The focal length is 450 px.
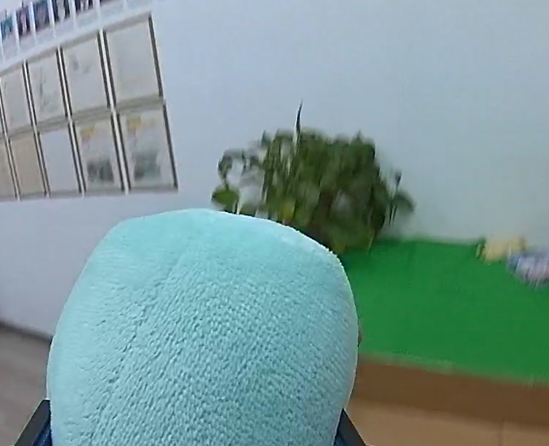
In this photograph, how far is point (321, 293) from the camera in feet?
0.337

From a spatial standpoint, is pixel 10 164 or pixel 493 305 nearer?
pixel 493 305

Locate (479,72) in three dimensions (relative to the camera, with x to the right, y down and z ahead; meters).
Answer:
(0.643, -0.473, 1.210)

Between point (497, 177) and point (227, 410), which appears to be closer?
point (227, 410)

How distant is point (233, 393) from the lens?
84 millimetres

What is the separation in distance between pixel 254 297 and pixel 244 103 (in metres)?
1.563

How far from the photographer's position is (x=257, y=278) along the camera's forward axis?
0.322 feet

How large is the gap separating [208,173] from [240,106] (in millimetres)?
308

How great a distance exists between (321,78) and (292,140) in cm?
23.9

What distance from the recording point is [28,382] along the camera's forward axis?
209.9 cm

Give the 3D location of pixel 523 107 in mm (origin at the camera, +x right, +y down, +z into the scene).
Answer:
(771, -371, 1175)

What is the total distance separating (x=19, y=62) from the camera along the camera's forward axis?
6.670 ft

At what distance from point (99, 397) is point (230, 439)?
0.029 metres

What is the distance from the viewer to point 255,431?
8.2cm

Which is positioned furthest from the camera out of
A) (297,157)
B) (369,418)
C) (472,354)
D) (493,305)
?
(297,157)

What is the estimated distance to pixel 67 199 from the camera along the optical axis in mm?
2151

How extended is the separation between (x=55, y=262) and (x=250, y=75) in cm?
160.4

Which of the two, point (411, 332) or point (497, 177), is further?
point (497, 177)

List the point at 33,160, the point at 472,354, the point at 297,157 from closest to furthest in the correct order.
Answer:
1. the point at 472,354
2. the point at 297,157
3. the point at 33,160

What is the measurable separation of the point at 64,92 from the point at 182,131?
0.744 m

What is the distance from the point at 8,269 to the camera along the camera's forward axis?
2.599 metres

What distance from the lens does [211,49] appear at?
62.05 inches

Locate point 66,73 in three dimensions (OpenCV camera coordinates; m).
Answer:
(-0.973, -0.766, 1.918)
